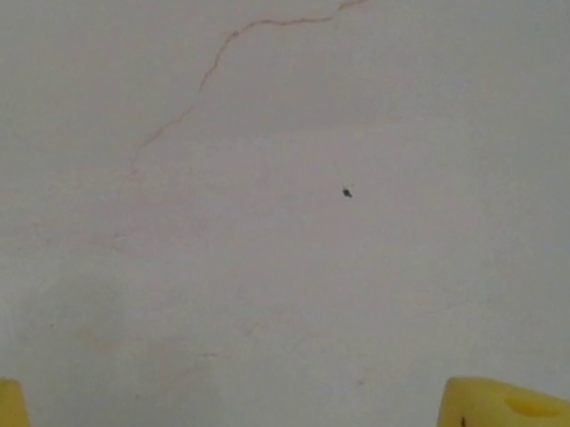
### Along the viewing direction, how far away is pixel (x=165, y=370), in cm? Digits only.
19.8

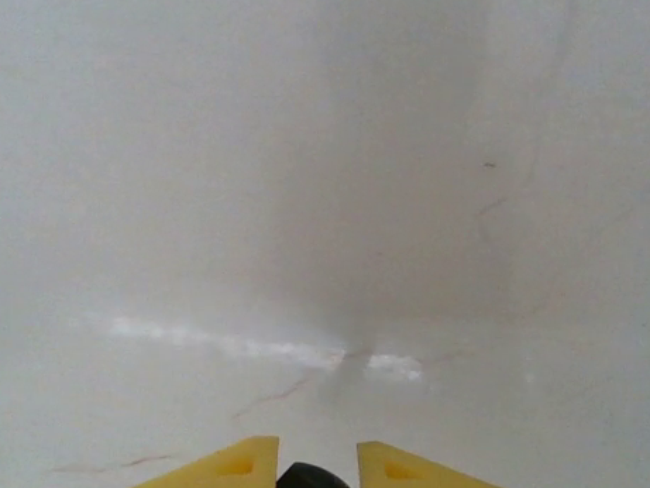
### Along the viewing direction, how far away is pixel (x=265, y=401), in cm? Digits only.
12.6

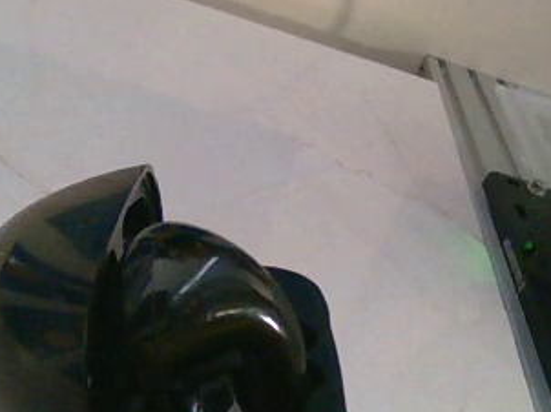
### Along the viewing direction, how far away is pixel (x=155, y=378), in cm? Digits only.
6.5

